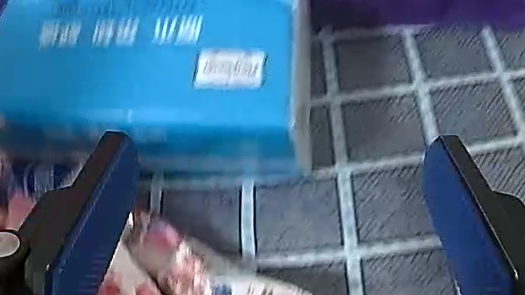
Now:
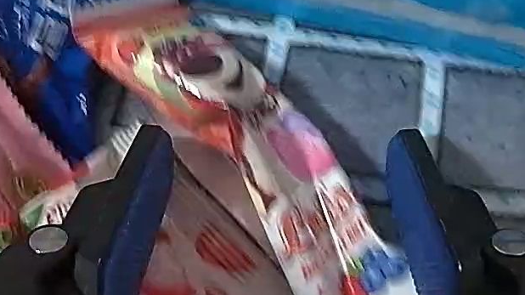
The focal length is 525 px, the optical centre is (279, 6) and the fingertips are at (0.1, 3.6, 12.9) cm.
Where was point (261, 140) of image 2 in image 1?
[142, 245]
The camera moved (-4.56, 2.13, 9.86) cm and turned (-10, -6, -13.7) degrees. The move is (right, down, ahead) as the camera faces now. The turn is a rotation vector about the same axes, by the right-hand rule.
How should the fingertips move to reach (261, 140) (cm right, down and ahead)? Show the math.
In image 1: (142, 245)
Lens distortion: too large to triangulate
Depth by eye ~ 10.9 cm
Right of the camera = (x - centre x) * depth / focal length = (261 - 279) * 10.9 / 525 = -0.4 cm
Down from the camera = (y - centre y) * depth / focal length = (140 - 6) * 10.9 / 525 = 2.8 cm
From the fingertips = (right, down, depth) - fingertips = (-0.4, 2.8, 10.9) - (0.1, 3.6, 12.9) = (-0.5, -0.8, -2.0) cm
Between the fingers? maybe
